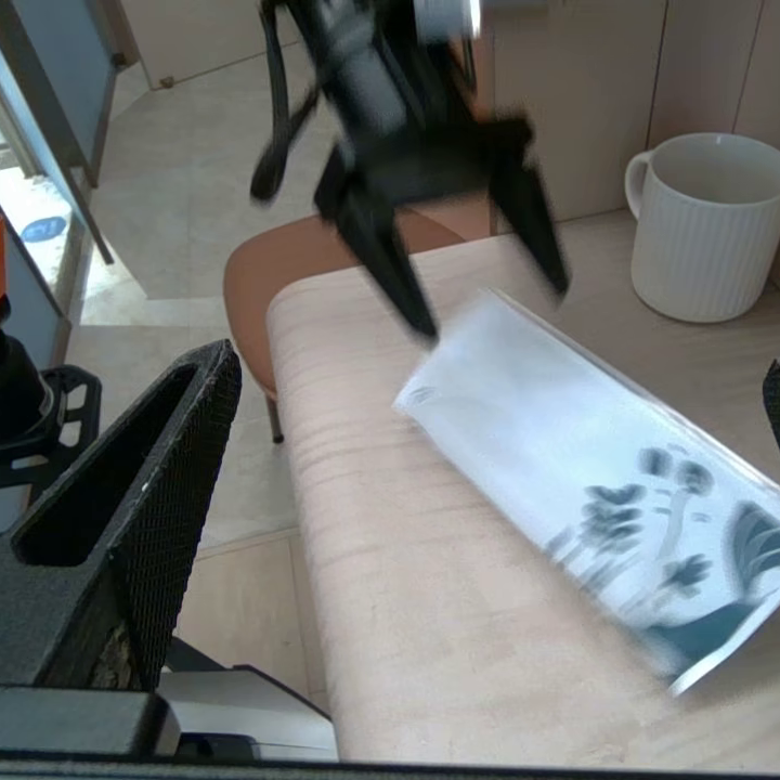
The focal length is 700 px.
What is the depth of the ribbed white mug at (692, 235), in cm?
46.2
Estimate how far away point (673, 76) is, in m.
0.509
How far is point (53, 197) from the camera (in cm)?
202.9
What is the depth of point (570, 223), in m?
0.569
